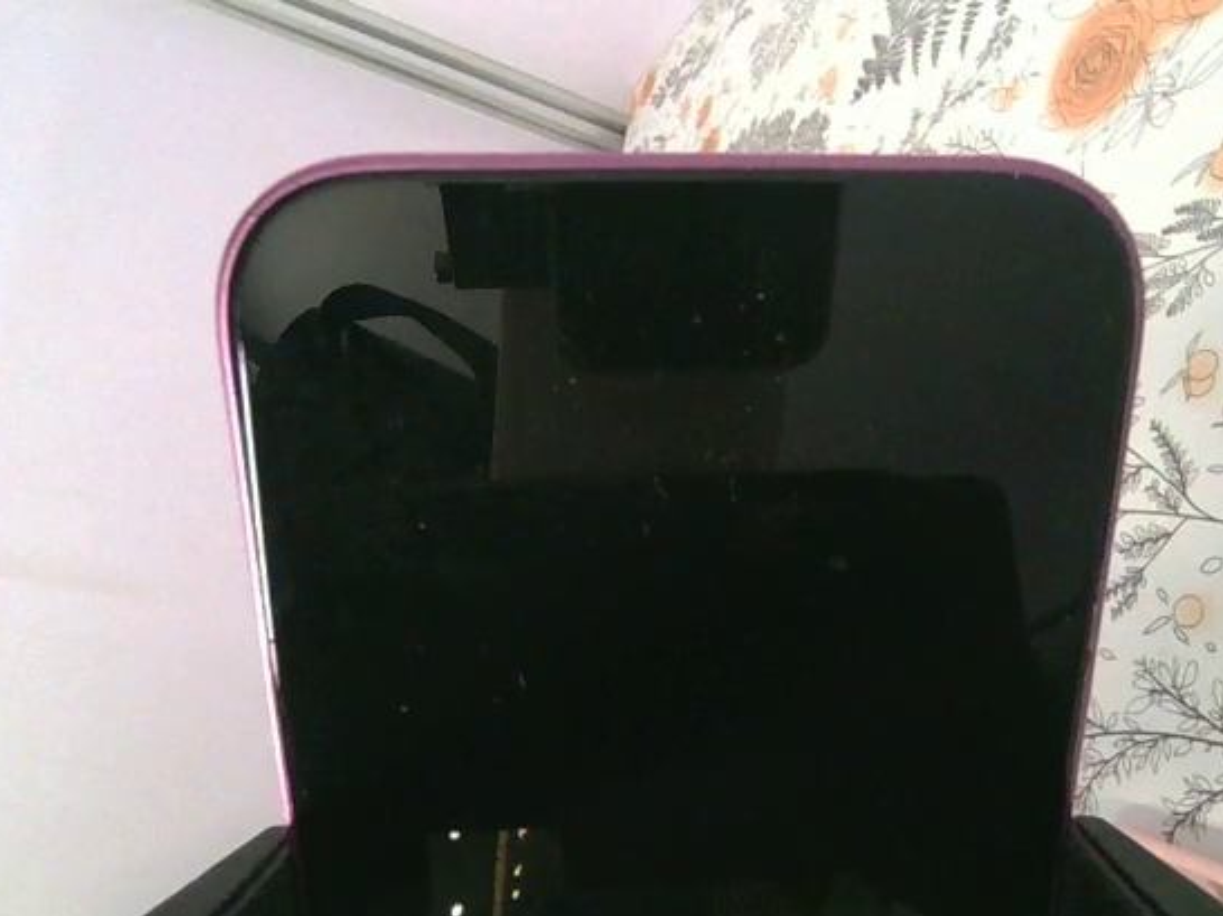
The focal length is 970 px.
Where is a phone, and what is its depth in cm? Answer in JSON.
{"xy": [682, 424], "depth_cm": 7.4}
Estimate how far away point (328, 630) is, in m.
0.079
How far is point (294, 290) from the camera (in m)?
0.070
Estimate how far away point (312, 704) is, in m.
0.081
